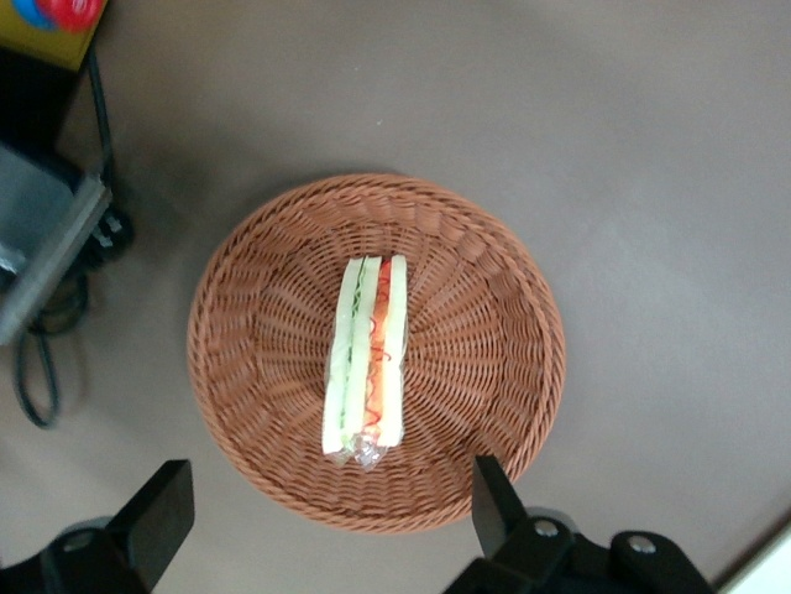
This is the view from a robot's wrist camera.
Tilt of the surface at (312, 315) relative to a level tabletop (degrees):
4 degrees
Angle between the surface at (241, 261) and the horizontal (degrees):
62 degrees
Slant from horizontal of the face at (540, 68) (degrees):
0 degrees
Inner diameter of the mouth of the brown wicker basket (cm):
27.4 centimetres
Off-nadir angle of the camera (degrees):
13 degrees
